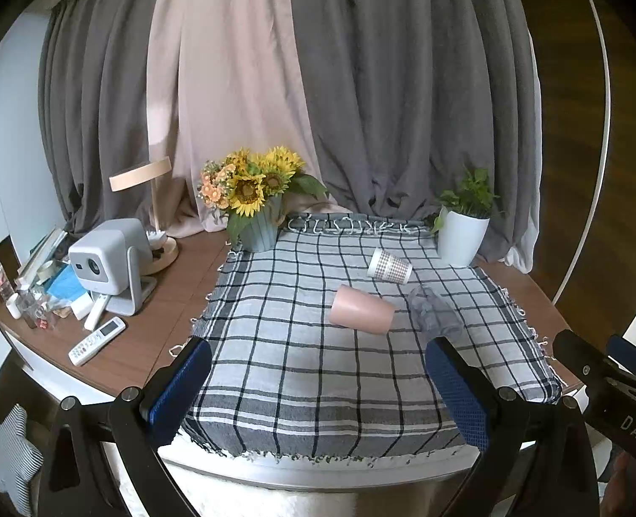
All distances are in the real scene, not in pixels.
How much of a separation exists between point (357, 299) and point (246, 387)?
23.6 cm

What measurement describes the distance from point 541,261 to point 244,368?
0.825m

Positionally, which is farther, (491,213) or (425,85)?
(491,213)

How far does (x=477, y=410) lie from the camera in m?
0.059

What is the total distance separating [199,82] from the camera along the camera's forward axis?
53.8 cm

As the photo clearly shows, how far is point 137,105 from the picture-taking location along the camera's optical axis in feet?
1.843

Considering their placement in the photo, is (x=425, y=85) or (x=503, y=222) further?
(x=503, y=222)

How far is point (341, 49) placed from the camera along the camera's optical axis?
49.0 centimetres

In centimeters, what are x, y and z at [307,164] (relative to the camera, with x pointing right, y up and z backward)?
(-3.0, 27.2, -71.7)

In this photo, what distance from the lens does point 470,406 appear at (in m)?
0.064

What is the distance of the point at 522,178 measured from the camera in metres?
0.525

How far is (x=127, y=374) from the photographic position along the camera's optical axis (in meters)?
0.342

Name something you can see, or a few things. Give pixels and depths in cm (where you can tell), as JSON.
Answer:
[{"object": "white potted plant", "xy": [463, 237], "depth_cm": 59.3}, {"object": "white patterned paper cup", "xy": [389, 266], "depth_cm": 55.8}, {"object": "checked cloth", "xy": [279, 359], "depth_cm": 40.3}, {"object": "pink cup", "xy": [360, 309], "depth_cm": 43.3}, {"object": "clear plastic cup", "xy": [436, 313]}, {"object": "sunflower vase", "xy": [258, 228], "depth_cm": 65.5}]

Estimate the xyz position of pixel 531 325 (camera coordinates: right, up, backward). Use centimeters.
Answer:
(50.1, -15.3, -43.9)

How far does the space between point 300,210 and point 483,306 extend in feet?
1.930

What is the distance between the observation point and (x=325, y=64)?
1.781ft

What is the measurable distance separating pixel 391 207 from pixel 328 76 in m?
0.436

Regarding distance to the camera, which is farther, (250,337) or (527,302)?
(527,302)
